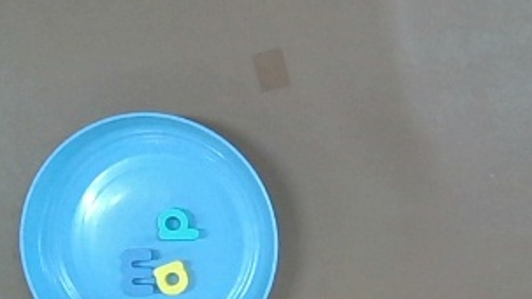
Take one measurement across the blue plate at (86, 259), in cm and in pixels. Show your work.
Physical span ≈ 19.8 cm
Edge pixels: (20, 242), (278, 242)
Span in the image = 278 - 20 = 258 px
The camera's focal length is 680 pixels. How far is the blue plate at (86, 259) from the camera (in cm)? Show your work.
Distance = focal length · physical span / span in the image = 680 · 19.8 / 258 = 52.2 cm
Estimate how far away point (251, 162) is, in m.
0.534
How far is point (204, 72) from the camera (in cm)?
52.8
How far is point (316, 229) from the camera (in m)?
0.539
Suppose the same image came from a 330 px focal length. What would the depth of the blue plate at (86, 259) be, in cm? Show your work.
Distance = focal length · physical span / span in the image = 330 · 19.8 / 258 = 25.3 cm
